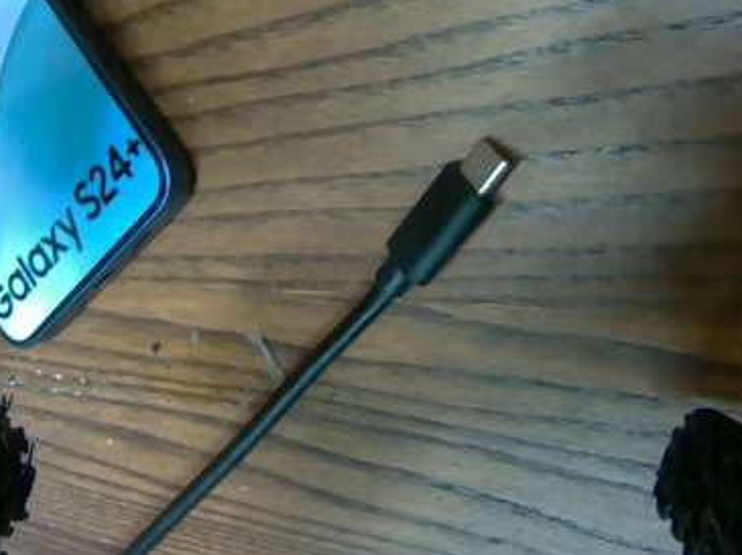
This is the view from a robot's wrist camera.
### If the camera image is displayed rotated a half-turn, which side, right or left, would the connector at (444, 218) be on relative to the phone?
left

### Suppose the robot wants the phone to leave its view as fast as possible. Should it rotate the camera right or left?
right

